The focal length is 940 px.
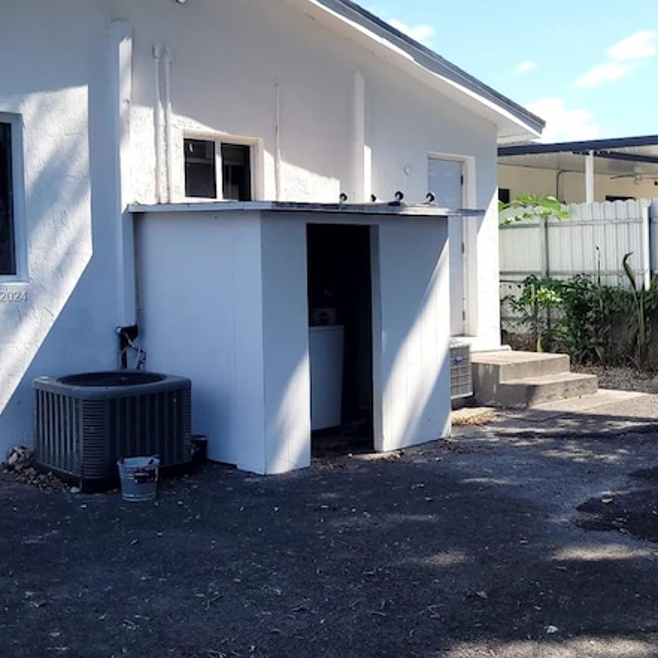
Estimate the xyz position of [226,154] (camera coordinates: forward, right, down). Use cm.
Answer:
(931, -103, -175)

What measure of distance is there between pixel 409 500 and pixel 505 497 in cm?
69

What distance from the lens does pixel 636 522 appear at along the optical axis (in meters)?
6.13

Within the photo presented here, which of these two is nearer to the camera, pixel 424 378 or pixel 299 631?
pixel 299 631

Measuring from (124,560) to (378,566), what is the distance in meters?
1.45

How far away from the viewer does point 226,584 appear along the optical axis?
5010 millimetres

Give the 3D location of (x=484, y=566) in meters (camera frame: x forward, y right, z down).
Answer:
(5.27, 0.86, 1.31)

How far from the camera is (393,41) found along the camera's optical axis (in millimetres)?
10106

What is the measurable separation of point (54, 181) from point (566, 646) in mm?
5484

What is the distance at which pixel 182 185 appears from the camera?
8.66m

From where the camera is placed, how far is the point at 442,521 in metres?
6.14

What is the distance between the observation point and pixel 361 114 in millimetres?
10190

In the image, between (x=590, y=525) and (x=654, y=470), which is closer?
(x=590, y=525)

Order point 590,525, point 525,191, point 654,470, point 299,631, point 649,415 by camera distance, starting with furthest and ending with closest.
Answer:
point 525,191
point 649,415
point 654,470
point 590,525
point 299,631

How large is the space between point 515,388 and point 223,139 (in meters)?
4.36

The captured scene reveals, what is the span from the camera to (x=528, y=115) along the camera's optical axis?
11.9 meters

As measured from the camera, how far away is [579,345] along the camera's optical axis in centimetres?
1386

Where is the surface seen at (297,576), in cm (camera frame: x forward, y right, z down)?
(513, -17, 134)

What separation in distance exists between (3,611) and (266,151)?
19.2ft

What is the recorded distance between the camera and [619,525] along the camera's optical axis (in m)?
6.06

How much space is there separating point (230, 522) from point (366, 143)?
5435 mm

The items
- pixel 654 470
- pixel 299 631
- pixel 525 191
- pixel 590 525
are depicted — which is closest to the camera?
pixel 299 631

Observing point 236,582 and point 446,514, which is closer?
point 236,582
